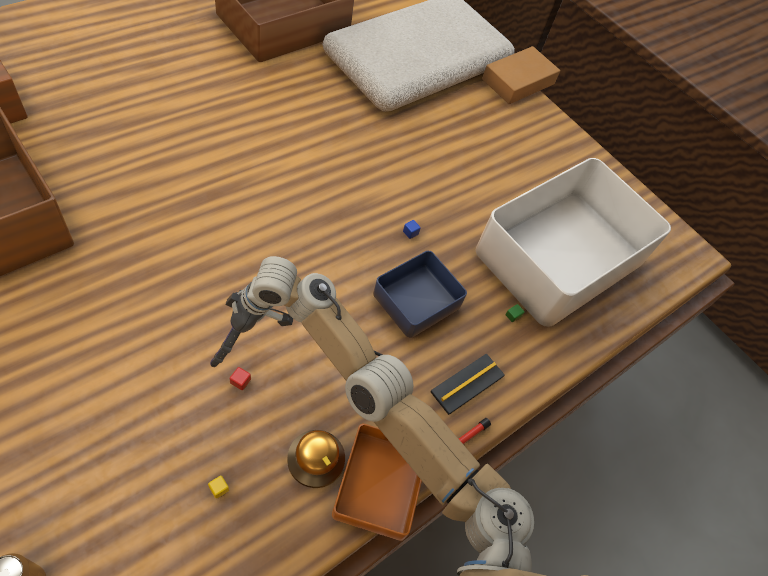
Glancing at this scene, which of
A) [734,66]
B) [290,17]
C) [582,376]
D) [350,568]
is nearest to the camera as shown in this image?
[350,568]

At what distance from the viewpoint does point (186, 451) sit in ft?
4.483

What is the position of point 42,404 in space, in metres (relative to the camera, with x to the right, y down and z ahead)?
(-0.727, 0.248, 1.374)

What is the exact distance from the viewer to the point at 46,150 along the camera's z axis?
1.738 m

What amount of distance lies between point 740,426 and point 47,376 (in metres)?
2.503

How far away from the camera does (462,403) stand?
1.507 m

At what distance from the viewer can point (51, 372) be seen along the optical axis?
1.414 m

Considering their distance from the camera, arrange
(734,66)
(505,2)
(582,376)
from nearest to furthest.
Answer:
(582,376)
(734,66)
(505,2)

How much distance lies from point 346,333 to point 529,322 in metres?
0.715

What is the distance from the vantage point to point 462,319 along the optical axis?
1645 millimetres

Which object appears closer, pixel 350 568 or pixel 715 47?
pixel 350 568

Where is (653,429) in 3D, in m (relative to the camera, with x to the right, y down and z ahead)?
(1.058, 0.556, 2.537)

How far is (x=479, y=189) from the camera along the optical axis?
6.219 ft

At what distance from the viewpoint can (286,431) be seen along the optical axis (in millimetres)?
1421

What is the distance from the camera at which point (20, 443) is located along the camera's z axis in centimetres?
132.6

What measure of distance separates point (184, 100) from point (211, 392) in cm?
94.0

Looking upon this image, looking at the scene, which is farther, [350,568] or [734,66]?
[734,66]

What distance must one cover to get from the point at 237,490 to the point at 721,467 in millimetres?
1996

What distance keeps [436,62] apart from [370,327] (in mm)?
956

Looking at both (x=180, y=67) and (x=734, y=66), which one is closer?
(x=180, y=67)

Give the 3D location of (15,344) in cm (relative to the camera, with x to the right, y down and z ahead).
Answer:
(-81.9, 12.6, 143.6)

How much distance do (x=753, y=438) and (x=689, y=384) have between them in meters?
0.307

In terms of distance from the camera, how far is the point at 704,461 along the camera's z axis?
2.495 m
